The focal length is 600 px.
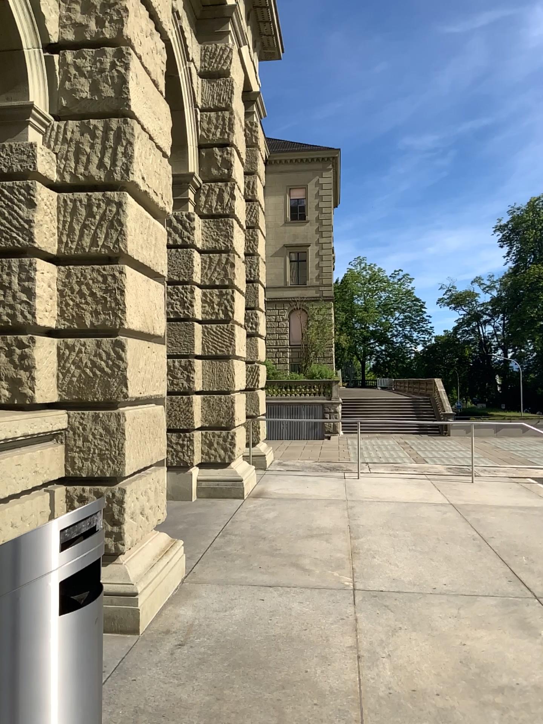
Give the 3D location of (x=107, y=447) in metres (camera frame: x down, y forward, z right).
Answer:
(0.63, 4.10, -1.11)

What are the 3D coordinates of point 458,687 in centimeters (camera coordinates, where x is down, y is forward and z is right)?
(177, 319, 100)

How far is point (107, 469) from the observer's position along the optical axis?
13.5 feet

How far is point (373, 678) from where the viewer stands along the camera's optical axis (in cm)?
328

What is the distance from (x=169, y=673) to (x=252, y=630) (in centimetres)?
65

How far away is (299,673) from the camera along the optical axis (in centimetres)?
334

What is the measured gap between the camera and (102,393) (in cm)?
417

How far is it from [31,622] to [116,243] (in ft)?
9.78

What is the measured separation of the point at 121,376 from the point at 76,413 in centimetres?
39

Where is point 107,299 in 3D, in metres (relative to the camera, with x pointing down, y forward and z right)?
(-0.38, 4.17, -1.13)

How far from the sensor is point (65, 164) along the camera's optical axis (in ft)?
13.8

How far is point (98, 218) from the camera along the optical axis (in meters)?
4.21

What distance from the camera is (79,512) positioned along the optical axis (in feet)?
7.22

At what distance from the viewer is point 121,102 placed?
423 cm

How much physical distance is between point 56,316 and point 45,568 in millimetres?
2691

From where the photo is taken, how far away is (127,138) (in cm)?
422
